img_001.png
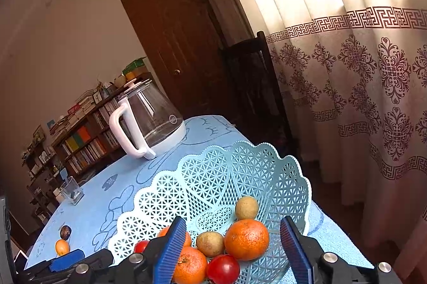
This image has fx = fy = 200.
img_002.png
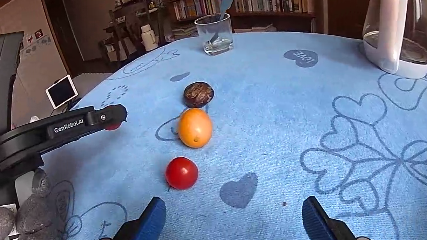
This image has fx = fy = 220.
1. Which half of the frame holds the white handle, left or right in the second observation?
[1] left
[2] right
[2]
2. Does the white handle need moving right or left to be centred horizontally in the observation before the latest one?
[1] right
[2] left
[1]
